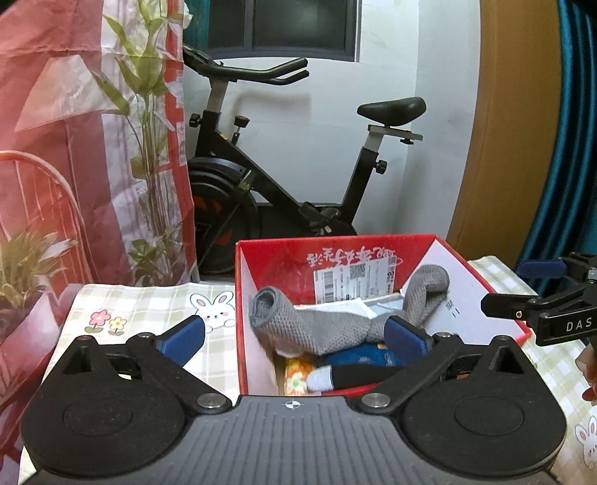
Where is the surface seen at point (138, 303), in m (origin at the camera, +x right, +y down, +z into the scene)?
(-0.264, 0.087, 0.416)

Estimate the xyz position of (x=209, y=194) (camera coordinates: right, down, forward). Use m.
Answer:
(-0.317, -0.219, 1.009)

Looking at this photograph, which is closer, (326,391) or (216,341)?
(326,391)

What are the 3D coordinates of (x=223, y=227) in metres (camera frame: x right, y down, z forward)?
(-0.277, -0.096, 1.079)

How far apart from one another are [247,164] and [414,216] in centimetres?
72.4

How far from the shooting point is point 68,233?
0.38 metres

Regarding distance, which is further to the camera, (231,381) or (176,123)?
(176,123)

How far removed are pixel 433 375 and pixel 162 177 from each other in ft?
2.67

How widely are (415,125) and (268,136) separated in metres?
0.66

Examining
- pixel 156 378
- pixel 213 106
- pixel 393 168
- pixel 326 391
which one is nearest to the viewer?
pixel 156 378

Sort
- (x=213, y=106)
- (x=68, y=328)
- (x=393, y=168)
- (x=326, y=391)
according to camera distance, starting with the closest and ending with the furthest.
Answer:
1. (x=326, y=391)
2. (x=68, y=328)
3. (x=213, y=106)
4. (x=393, y=168)

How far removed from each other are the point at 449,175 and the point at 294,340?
833 mm

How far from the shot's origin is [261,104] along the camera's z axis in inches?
43.42

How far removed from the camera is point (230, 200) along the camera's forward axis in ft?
3.34

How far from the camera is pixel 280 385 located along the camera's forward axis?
29.3 cm

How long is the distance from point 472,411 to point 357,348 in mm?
262

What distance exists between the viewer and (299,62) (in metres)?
0.62

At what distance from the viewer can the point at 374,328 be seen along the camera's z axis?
0.987ft

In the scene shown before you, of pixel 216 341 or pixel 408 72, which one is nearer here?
pixel 216 341

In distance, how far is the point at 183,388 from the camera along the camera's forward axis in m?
0.06

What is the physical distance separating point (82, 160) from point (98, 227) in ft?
0.49

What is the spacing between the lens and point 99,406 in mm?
47

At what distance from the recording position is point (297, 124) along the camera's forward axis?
3.741 feet
